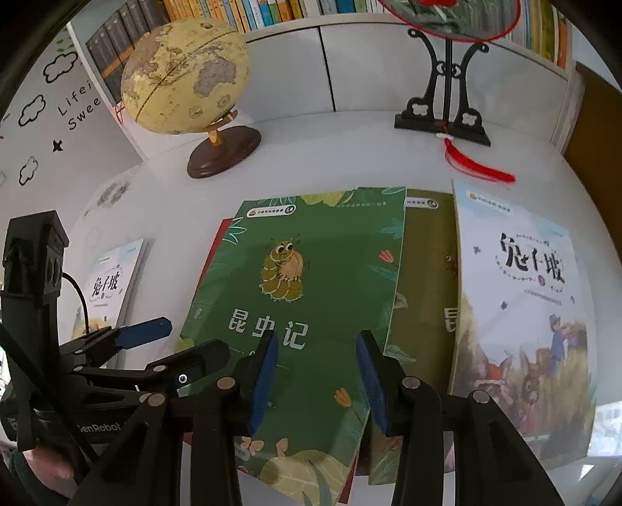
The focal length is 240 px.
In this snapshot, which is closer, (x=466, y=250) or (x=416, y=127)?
(x=466, y=250)

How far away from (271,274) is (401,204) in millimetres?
109

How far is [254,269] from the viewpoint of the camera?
0.19 m

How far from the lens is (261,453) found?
0.380 feet

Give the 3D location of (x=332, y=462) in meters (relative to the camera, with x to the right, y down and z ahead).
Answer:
(0.010, 0.100, 0.101)

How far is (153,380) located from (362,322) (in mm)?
117

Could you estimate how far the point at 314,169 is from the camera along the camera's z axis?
277mm

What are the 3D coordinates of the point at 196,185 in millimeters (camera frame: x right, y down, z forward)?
(-181, -139, 319)

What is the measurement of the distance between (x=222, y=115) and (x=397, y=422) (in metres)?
0.38

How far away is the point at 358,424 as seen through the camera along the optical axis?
0.11m

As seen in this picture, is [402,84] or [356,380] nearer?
[356,380]

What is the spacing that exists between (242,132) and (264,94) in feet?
0.31

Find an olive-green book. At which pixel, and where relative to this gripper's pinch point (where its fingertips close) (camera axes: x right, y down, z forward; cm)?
(425, 280), offset (7.6, -3.3, 2.3)

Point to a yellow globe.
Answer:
(184,78)

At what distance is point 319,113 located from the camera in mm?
365

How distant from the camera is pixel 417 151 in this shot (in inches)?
10.54

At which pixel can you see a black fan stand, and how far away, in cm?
(443, 109), 25.2 cm

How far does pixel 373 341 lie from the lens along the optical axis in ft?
0.35

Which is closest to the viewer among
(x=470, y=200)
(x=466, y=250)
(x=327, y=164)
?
(x=466, y=250)

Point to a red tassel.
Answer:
(474, 167)

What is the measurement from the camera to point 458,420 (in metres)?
0.06
